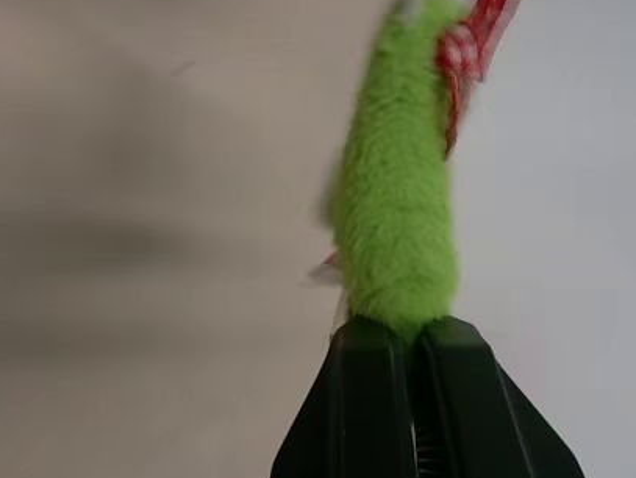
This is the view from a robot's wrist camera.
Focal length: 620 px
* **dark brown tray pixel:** Not in the image.
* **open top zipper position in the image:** Not visible.
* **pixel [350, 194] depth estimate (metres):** 0.10
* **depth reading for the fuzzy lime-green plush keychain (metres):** 0.10
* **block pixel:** No block visible.
